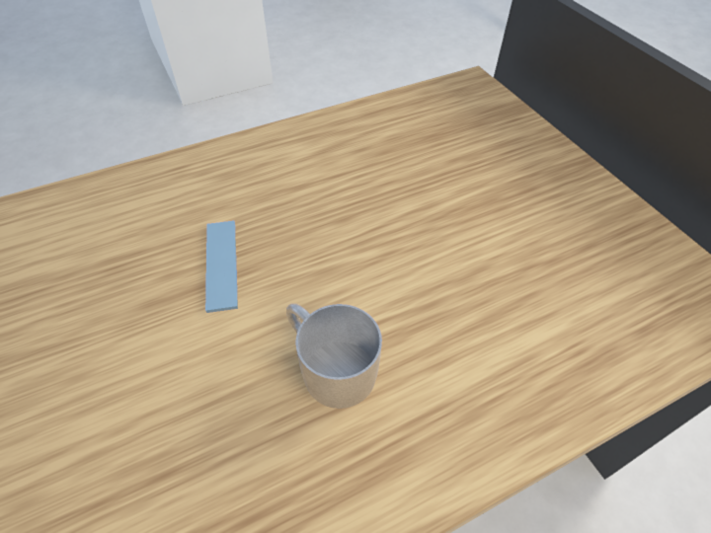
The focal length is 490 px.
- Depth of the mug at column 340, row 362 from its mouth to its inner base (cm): 6
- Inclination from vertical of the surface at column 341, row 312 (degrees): 0
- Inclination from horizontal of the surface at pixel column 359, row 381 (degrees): 90
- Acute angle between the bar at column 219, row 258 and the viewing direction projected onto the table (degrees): 11
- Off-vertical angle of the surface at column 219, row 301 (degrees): 90
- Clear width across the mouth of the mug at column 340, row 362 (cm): 7
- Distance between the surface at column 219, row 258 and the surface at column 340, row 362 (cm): 19
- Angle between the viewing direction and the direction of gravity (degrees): 39
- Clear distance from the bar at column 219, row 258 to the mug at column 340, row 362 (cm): 7
